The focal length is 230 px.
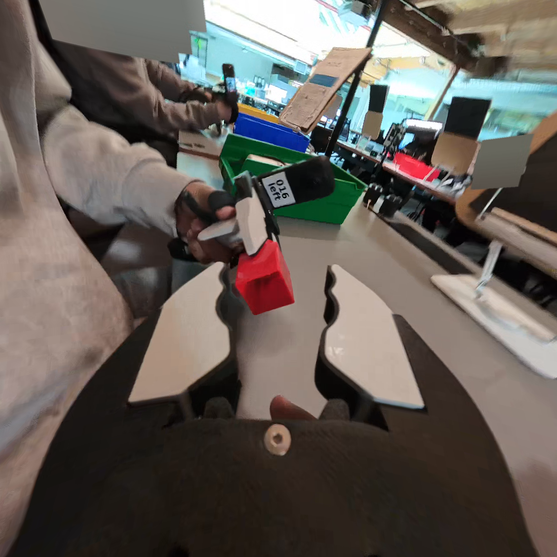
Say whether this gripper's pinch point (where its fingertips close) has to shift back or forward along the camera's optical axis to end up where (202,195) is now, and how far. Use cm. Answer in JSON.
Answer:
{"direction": "forward", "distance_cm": 9.0}

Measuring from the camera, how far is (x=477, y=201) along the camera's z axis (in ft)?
1.309

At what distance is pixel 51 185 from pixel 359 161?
2.868 metres

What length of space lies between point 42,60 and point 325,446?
39.0 cm

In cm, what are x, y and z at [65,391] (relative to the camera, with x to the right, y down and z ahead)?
(-16.5, 8.8, 18.1)

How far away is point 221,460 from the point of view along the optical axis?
0.047 m

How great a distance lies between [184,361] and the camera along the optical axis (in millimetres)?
72

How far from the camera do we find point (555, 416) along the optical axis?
0.914 ft

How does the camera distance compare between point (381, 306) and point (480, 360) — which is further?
point (480, 360)

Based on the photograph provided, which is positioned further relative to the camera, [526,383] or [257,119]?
[257,119]

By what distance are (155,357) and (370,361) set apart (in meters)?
0.067

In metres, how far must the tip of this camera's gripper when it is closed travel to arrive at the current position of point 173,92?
1.196

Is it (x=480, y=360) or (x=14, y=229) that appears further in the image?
(x=480, y=360)

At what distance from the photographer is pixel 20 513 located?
5.24 inches

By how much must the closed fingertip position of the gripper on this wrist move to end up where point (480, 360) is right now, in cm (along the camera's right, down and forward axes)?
(27.6, 11.9, 17.4)

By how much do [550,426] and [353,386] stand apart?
37.4 cm

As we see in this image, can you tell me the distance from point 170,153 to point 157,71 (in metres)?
0.294

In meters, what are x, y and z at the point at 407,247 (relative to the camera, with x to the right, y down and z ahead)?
(0.325, -0.078, 0.587)

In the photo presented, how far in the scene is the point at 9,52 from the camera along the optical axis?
0.185 meters

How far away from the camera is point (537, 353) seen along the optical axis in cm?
36.7

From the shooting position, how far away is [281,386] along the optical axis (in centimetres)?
21.0

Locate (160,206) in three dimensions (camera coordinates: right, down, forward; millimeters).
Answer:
(-135, -82, 268)

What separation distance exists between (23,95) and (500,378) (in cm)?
59.4

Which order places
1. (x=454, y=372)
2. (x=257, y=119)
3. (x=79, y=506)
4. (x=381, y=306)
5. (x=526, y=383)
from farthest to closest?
(x=257, y=119) > (x=526, y=383) > (x=454, y=372) > (x=381, y=306) > (x=79, y=506)

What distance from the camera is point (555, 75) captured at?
4714 mm

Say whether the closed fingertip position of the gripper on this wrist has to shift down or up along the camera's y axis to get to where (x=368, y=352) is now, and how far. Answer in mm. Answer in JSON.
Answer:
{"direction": "down", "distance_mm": 31}

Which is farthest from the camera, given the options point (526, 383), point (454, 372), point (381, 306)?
point (526, 383)
